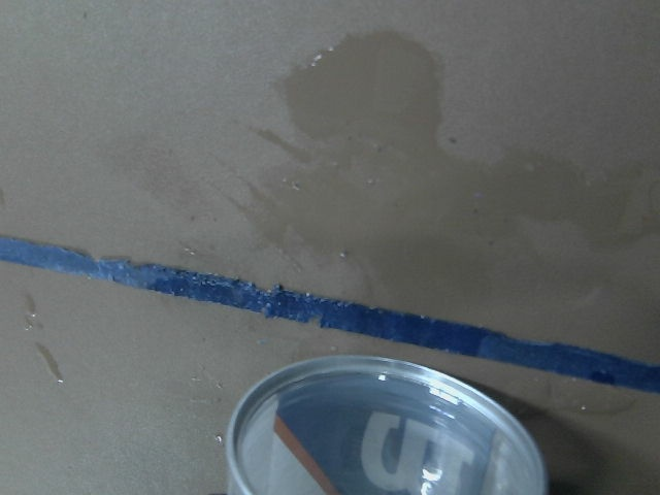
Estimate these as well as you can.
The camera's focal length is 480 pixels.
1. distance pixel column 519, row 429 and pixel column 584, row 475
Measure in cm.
2.8 cm
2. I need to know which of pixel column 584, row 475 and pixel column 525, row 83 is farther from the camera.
pixel column 584, row 475
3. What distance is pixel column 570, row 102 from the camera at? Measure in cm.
12.2 cm
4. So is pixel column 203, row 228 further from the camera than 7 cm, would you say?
yes
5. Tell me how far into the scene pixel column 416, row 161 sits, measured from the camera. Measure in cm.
13.6 cm
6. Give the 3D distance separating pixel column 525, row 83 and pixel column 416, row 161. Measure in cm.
3.4 cm
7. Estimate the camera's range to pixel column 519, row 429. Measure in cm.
14.2 cm
